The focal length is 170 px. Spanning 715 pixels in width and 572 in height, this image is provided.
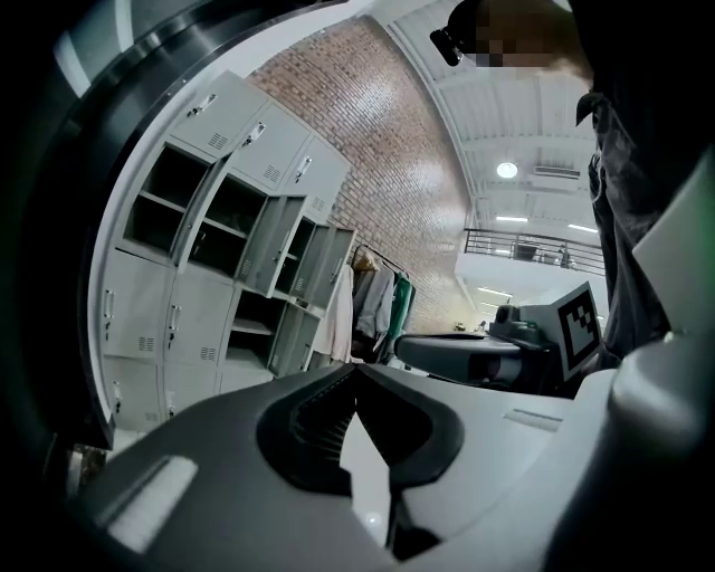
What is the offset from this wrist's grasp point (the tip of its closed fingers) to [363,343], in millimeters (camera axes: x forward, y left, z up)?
(1750, -55, -630)

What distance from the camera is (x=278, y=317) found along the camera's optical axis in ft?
2.985

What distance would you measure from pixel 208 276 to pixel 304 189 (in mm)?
634

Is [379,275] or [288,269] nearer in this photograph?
[288,269]

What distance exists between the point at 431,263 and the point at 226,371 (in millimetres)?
3679

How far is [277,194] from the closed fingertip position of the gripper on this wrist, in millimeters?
806

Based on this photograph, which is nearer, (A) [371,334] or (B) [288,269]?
(B) [288,269]

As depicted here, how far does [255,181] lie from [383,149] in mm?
1851

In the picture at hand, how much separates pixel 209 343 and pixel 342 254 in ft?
2.540

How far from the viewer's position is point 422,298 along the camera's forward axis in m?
3.433

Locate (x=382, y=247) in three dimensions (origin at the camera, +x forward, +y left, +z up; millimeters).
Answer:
(2131, -316, 470)

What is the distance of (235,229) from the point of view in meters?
0.672

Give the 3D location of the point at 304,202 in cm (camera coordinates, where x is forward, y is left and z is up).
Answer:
(59.6, 20.6, 31.2)

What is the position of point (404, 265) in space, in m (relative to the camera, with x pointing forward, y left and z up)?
(2.628, -0.749, 0.296)

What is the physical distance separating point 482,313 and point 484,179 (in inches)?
184.63

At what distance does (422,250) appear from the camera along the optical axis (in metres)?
3.007

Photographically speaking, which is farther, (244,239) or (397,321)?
(397,321)

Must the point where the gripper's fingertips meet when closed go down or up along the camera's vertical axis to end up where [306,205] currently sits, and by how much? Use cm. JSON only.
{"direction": "up", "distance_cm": 36.0}

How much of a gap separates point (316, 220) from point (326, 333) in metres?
0.804

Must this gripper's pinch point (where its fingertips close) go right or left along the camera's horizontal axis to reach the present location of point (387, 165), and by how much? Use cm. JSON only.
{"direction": "right", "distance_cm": 36.2}

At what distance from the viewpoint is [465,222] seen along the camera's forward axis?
5.195 metres

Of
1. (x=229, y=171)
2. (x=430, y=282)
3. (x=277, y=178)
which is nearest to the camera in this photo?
(x=229, y=171)

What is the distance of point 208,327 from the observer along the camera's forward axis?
602mm

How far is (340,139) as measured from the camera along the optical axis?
133.7 cm

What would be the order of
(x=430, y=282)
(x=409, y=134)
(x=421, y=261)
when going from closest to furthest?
1. (x=409, y=134)
2. (x=421, y=261)
3. (x=430, y=282)

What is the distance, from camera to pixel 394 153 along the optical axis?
193.4 cm

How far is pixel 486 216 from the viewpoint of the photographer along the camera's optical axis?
197.31 inches
